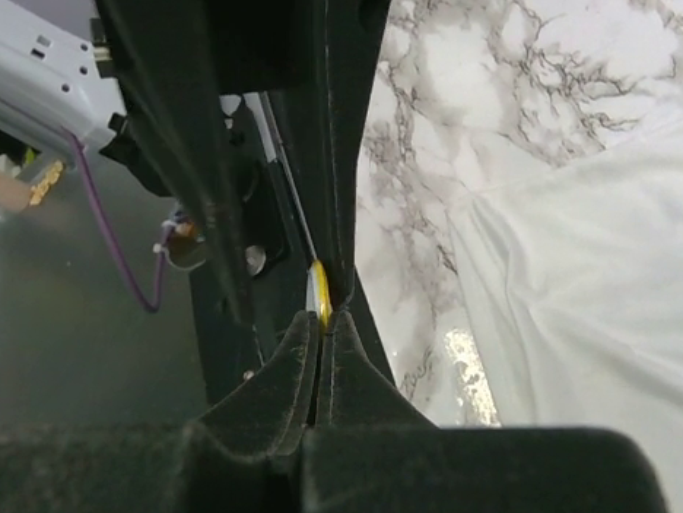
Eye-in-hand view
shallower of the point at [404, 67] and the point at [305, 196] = point at [305, 196]
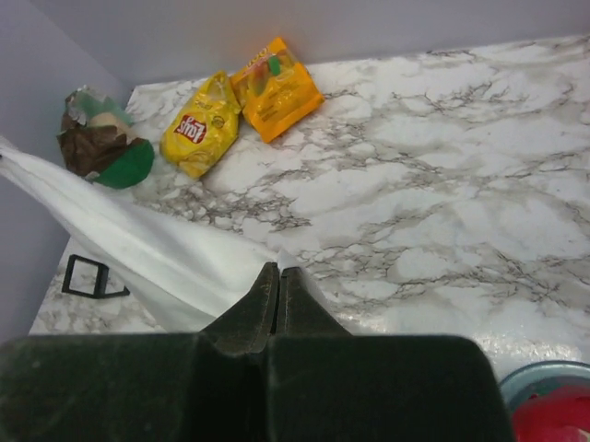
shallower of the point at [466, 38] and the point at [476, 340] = point at [476, 340]
